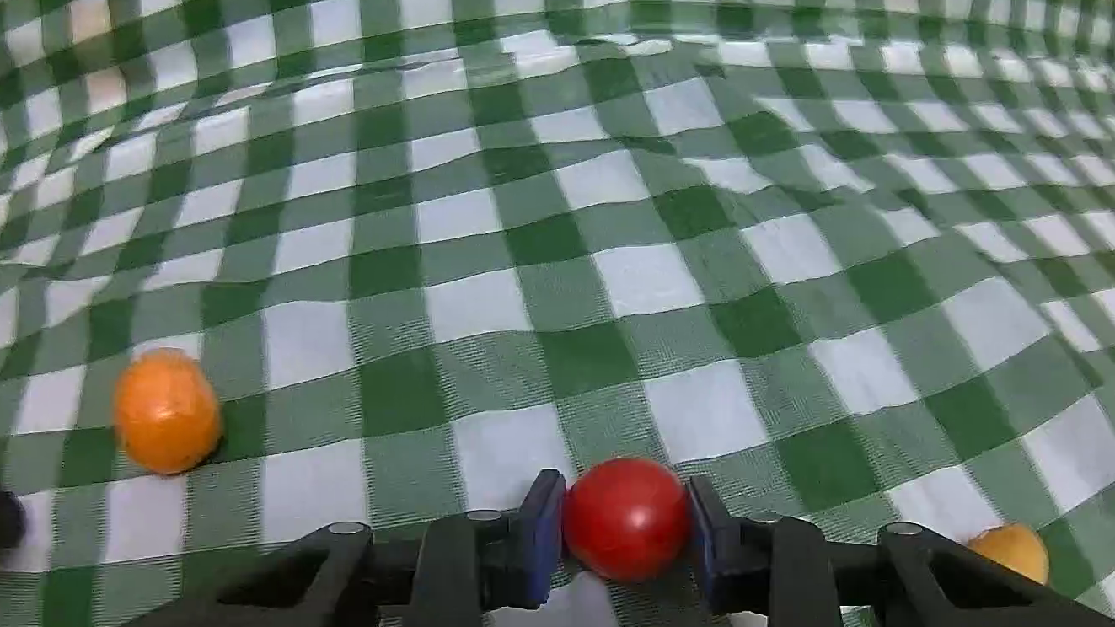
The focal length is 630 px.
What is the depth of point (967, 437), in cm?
17.7
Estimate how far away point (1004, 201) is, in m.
0.28
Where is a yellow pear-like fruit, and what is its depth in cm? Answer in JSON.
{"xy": [1012, 543], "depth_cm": 13.6}
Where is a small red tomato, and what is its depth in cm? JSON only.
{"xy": [624, 516], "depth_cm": 12.4}
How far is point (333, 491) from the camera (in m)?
0.16
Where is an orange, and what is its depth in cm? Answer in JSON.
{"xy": [165, 406], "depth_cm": 14.4}
